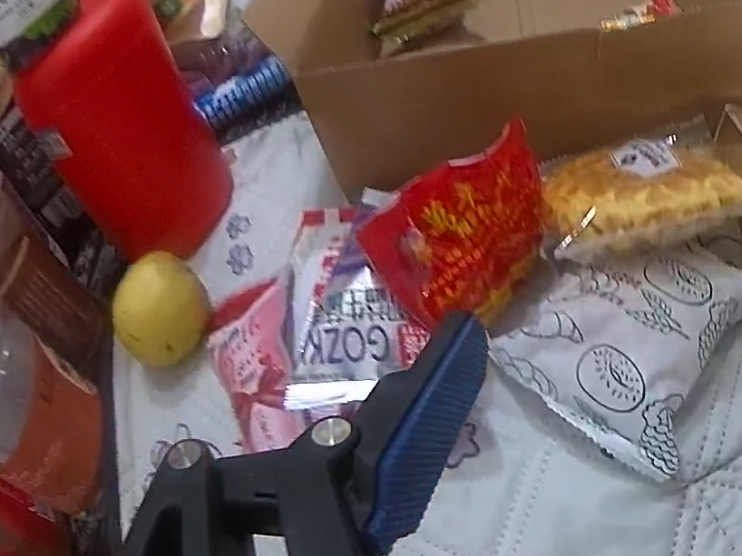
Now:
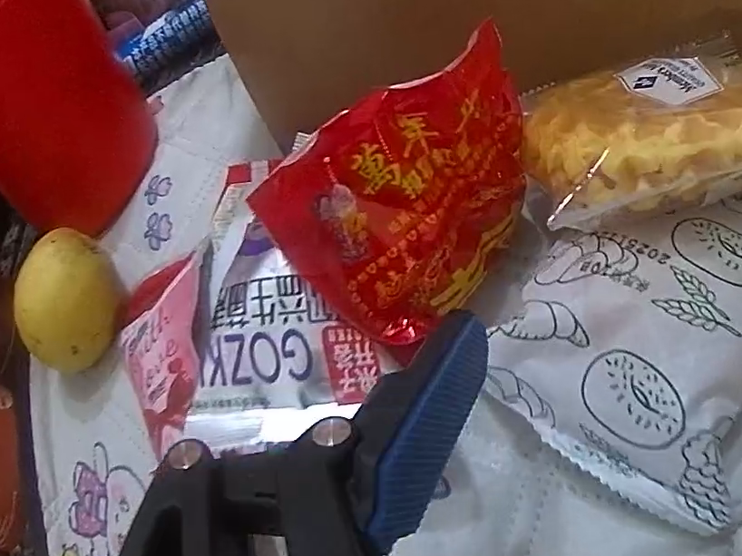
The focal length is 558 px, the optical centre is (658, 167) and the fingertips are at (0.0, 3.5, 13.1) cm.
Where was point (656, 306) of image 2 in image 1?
[629, 315]
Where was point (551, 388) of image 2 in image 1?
[555, 372]
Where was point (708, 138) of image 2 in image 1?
[666, 200]
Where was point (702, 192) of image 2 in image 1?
[660, 238]
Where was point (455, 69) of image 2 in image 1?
[494, 152]
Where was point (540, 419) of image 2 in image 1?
[547, 394]
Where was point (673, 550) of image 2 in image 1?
[639, 495]
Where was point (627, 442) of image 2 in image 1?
[606, 408]
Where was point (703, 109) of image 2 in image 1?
[665, 180]
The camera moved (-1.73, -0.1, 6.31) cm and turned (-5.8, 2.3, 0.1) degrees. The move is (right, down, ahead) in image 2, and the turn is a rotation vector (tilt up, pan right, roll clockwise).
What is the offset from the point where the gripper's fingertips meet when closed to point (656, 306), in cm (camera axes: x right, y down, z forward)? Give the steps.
Match in image 1: (629, 315)
Lens distortion: small
Without the rotation = (629, 315) rotated by (5.8, -2.3, -0.1) degrees = (608, 256)
Shift in y = 256 - 306 = -50 px
Pixels from centre = 256 - 167 = 89 px
Depth = (focal length · move down - pixels from centre · move ahead) / shift = (558 · (-0.1) - 89 · 6.31) / (-50) = (-55.8 - 561.59) / (-50) = -617.39 / (-50) = 12.3 cm
Right of the camera = (x - centre x) · depth / focal length = (656 - 658) · 12.3 / 558 = 0.0 cm
Down from the camera = (y - centre y) · depth / focal length = (306 - 167) · 12.3 / 558 = 3.1 cm
Offset = (right, down, depth) - fingertips = (0.0, 3.1, 12.3) - (0.0, 3.5, 13.1) = (0.0, -0.4, -0.8) cm
Between the fingers? yes
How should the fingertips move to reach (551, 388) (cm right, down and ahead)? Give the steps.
Match in image 1: (555, 372)
Lens distortion: significant, but it mostly cancels in the depth
Without the rotation = (555, 372) rotated by (5.8, -2.3, -0.1) degrees = (536, 312)
Shift in y = 312 - 388 = -76 px
Pixels from centre = 312 - 167 = 145 px
Depth = (focal length · move down - pixels from centre · move ahead) / shift = (558 · (-0.1) - 145 · 6.31) / (-76) = (-55.8 - 914.95) / (-76) = -970.75 / (-76) = 12.8 cm
Right of the camera ≈ -2.6 cm
Down from the camera ≈ 5.4 cm
Offset = (right, down, depth) - fingertips = (-2.6, 5.4, 12.8) - (0.0, 3.5, 13.1) = (-2.6, 1.9, -0.3) cm
Between the fingers? no
